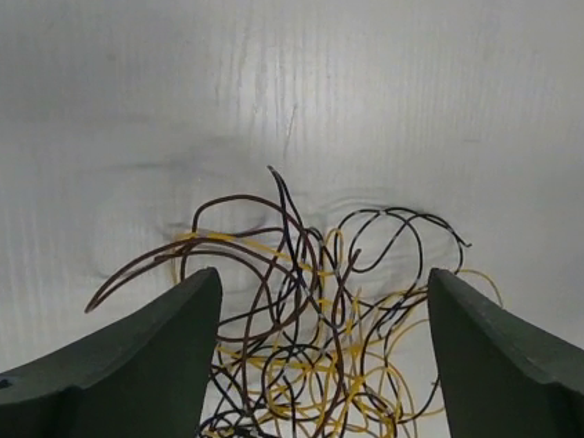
The spot at pixel (0, 47) lies at roughly 20.2 cm from the camera.
In this image, the depth of the spot at pixel (445, 7) is roughly 24.5 cm.
Between the spot at pixel (31, 55) and the spot at pixel (151, 351), the one closer to the camera is the spot at pixel (151, 351).
The spot at pixel (337, 158) and the spot at pixel (0, 47) are 14.1 cm apart.
